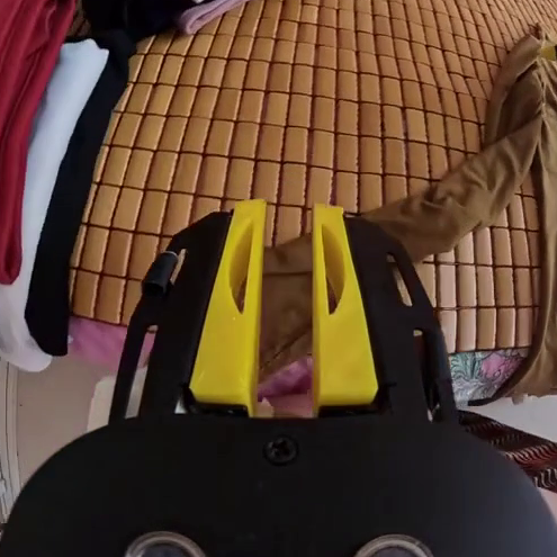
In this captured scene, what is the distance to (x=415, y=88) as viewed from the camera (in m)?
0.31

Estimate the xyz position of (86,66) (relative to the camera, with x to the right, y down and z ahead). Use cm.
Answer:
(-19.7, -19.5, 23.3)

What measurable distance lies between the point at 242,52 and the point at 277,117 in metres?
0.11

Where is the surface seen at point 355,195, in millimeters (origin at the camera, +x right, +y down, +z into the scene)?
(75, -79, 296)

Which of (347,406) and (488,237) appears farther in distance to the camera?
(488,237)

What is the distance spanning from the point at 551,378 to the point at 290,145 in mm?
427

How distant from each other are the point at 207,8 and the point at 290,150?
220 mm

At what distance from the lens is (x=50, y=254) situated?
260 millimetres

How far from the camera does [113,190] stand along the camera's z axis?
29.3cm

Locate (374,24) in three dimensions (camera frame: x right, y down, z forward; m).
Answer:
(0.132, -0.342, 0.327)

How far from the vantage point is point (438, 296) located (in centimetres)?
28.7

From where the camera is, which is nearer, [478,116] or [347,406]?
[347,406]

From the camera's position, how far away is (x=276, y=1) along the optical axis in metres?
0.33

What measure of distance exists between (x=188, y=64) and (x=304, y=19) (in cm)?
17.0

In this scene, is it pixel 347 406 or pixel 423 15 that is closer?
pixel 347 406

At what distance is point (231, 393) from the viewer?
0.225ft

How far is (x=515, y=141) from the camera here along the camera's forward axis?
0.30 metres

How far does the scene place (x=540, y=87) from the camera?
30.4cm

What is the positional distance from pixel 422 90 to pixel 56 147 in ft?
1.33

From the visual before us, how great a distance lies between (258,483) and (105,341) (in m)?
0.29

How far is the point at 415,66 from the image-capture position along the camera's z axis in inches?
12.40
